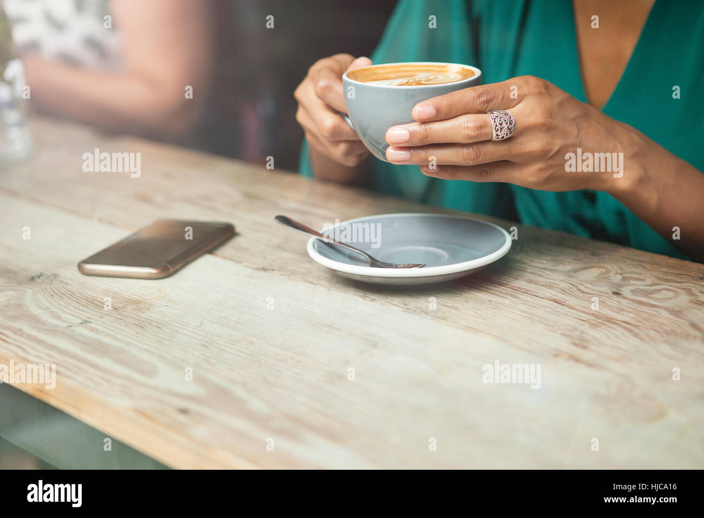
**Question:** Does the metal spoon sit beyond the 10 inches mark from the camera? Write 1 for yes and 0 for no.
**Answer:** 1

**Question:** What distance is the smartphone from the camera at, in inches? Just the number.
**Answer:** 26.3

**Question:** How far is the gray ceramic cup at <390, 105> from where the picture was taken, in inches? Just the number.
**Answer:** 22.9

**Question:** Please tell me the depth of the saucer at <412, 246> as seen from the camera. [inches] Just the number.
**Answer:** 25.8

**Question:** Depth of pixel <227, 376> from the viewer, in inches? Just the number.
**Answer:** 20.8

**Question:** In this picture, how far from the camera is pixel <64, 279>, in inches? Just the number.
**Answer:** 25.5

**Question:** Depth reading at pixel <340, 309>, in inches? Just the number.
**Answer:** 23.3

